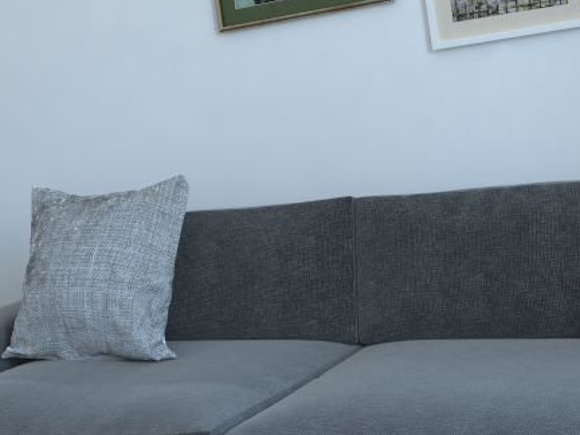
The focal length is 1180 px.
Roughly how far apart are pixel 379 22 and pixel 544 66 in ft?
1.55

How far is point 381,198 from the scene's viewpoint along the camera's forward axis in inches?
120

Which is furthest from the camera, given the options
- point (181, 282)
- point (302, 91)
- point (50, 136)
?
point (50, 136)

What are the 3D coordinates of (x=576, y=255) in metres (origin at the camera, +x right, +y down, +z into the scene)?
(0.64, 0.08, 2.78)

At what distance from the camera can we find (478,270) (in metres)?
2.88

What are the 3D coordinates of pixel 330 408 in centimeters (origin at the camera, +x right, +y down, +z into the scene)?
(8, 37, 238)

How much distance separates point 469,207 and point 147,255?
0.83 metres

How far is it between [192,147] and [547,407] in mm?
1729

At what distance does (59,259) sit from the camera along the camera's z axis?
10.3 feet

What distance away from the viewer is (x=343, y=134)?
3.45m

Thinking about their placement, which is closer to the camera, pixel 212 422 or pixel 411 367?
pixel 212 422

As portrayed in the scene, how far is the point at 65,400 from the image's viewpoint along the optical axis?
275 centimetres

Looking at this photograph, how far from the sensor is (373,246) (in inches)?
119

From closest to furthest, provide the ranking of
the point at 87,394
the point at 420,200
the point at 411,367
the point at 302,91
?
the point at 411,367, the point at 87,394, the point at 420,200, the point at 302,91

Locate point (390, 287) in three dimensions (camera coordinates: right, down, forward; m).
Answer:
(0.24, 0.17, 3.00)

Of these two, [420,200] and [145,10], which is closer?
[420,200]

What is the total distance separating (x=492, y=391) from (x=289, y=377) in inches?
22.6

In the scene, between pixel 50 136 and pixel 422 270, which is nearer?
pixel 422 270

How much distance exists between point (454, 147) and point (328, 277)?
55cm

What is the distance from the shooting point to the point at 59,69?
3842 mm

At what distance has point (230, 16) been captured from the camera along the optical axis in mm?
3528

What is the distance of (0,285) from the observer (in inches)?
161

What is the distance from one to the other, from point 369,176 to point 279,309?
54cm
